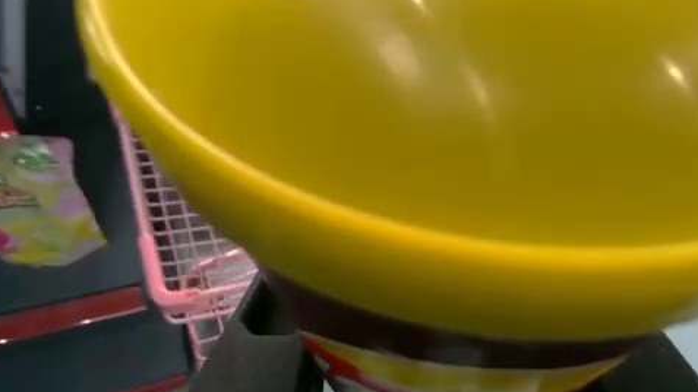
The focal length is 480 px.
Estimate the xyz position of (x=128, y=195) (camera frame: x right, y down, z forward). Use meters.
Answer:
(-0.319, -0.001, 0.732)

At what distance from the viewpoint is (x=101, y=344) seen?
1.004m

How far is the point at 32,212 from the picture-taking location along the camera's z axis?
0.599 metres

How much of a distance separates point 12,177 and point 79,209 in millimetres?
78

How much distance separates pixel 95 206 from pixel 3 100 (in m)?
0.416

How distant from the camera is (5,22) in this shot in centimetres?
34.6

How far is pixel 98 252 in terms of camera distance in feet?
2.283

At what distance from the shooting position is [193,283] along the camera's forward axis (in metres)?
0.562

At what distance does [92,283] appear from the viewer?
0.680m

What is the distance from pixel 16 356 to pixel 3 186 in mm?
575

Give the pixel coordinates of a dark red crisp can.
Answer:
(425, 379)

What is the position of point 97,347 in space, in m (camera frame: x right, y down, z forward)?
(-0.499, 0.302, 1.001)

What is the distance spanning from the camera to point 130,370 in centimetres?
99.5

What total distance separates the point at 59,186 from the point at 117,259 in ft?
0.520

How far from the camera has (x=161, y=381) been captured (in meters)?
1.001
